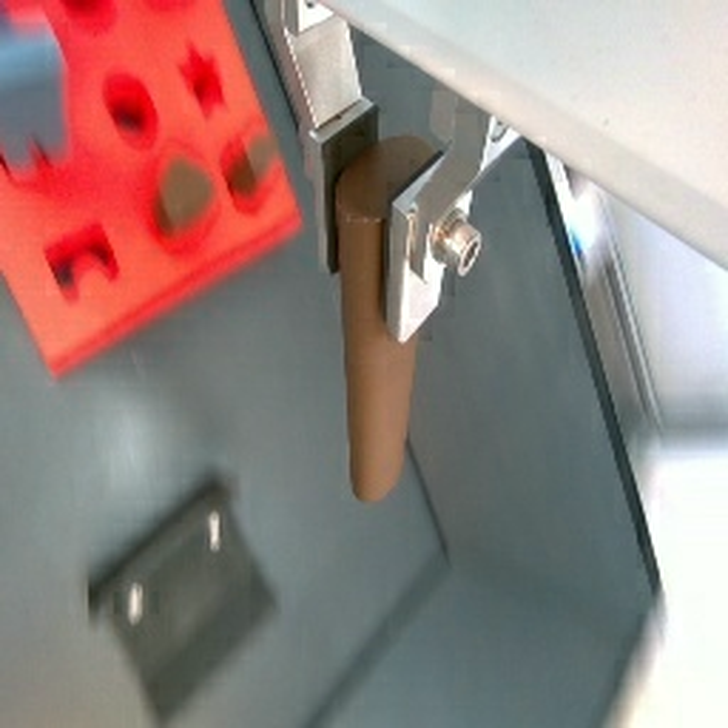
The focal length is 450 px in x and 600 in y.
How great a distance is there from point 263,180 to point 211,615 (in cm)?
29.2

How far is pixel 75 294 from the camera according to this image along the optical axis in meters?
0.326

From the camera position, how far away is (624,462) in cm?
50.8

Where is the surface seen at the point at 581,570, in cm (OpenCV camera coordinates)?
(26.6, 18.3, 51.8)

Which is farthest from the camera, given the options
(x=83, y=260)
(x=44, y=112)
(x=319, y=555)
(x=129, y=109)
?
(x=319, y=555)

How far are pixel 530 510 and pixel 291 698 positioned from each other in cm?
30.6

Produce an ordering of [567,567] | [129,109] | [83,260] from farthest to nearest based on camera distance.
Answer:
[567,567]
[129,109]
[83,260]

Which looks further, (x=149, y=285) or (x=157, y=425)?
(x=157, y=425)

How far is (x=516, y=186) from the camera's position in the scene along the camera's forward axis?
44.4cm

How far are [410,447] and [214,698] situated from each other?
28.3 centimetres

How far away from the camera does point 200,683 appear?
368 millimetres

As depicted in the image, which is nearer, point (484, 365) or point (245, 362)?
point (245, 362)

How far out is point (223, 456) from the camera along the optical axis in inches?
16.69

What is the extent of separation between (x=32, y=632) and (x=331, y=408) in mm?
293

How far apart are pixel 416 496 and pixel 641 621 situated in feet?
0.938

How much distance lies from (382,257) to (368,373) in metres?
0.047

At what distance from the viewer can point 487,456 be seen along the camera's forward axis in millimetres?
516

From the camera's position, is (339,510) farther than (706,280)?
No

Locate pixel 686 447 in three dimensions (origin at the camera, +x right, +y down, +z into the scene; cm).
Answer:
(66.1, 12.6, 87.7)

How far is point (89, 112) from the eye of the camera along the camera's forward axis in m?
0.337

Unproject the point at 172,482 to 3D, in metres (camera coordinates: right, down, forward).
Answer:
(-0.166, 0.080, 0.399)

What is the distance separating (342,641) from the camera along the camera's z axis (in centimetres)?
48.1

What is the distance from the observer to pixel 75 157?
331 millimetres
